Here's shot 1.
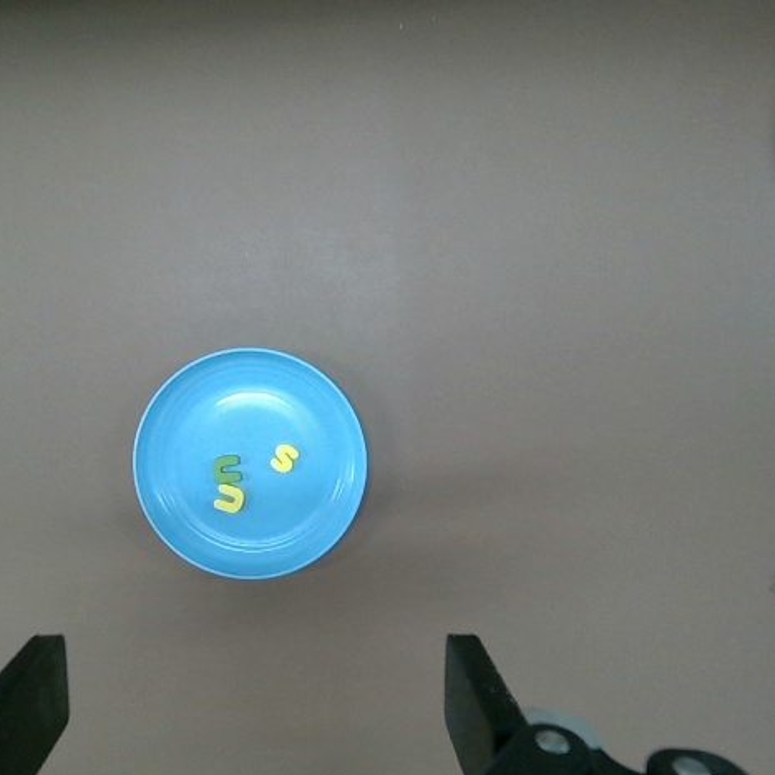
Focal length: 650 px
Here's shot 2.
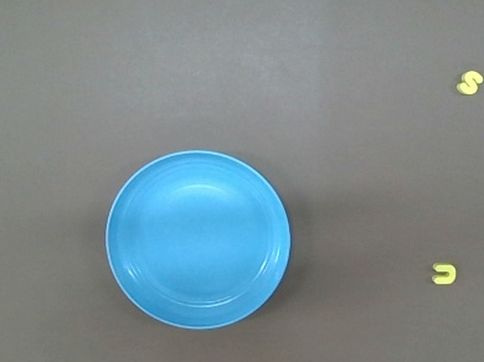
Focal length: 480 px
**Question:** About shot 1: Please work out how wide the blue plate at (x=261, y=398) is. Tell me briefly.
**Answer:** Just about 200 mm.

